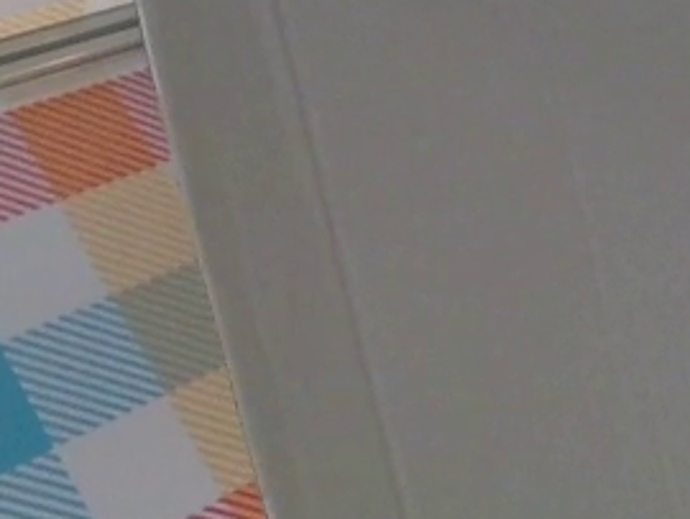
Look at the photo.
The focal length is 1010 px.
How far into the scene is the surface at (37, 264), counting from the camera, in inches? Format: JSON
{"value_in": 30.1}
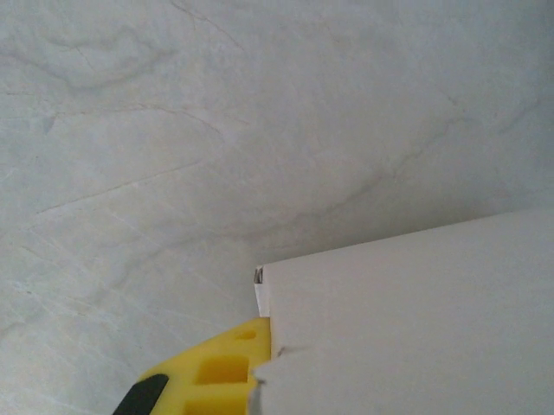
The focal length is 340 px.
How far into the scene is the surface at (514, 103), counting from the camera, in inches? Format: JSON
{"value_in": 9.5}
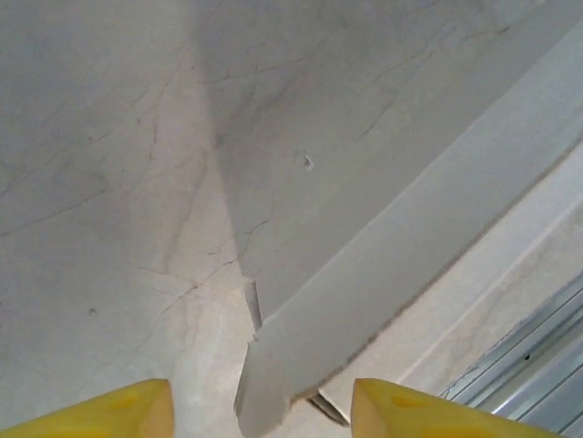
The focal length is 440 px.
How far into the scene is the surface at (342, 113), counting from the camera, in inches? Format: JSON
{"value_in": 9.4}
